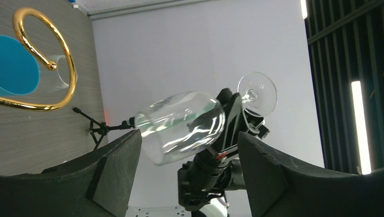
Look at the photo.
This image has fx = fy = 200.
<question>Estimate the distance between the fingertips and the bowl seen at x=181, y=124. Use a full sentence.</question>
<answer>The straight-line distance between the gripper tips and the bowl seen at x=181, y=124 is 37 millimeters.</answer>
